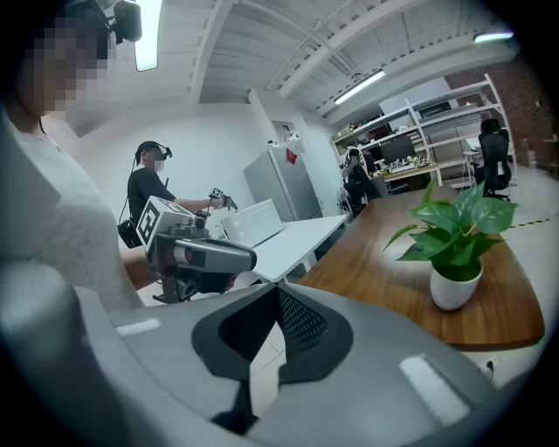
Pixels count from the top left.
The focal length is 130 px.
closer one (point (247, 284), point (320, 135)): Point (247, 284)
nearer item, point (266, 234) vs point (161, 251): Point (161, 251)
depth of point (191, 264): 0.14 meters
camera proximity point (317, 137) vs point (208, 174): Point (208, 174)
